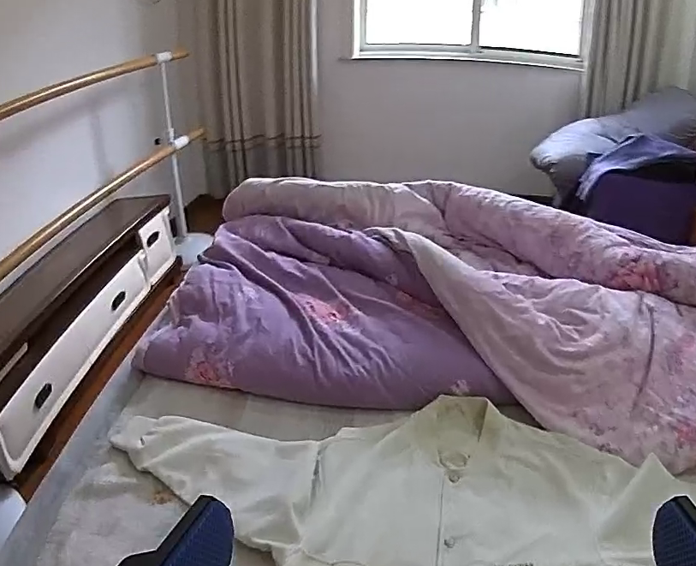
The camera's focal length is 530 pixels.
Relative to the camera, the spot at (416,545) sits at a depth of 69 cm.
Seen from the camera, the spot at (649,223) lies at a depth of 201 cm.
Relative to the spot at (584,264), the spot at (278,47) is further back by 183 cm.
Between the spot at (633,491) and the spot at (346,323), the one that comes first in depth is the spot at (633,491).
